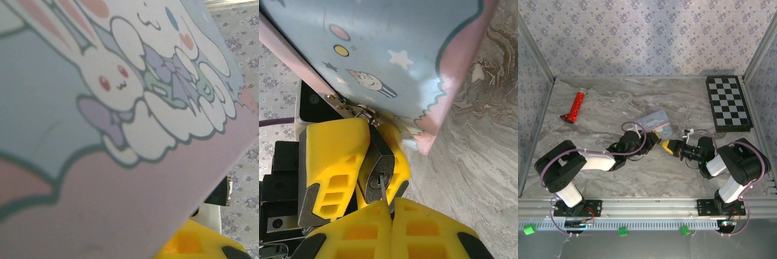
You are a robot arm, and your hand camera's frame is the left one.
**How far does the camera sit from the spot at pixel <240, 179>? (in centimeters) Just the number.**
60.3

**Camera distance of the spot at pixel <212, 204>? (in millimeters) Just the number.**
185

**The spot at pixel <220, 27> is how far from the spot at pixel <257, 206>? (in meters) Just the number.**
0.473

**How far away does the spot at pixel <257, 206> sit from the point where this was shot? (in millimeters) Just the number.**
583

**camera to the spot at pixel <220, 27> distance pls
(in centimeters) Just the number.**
67.7

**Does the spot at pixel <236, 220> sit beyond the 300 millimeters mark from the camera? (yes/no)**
yes

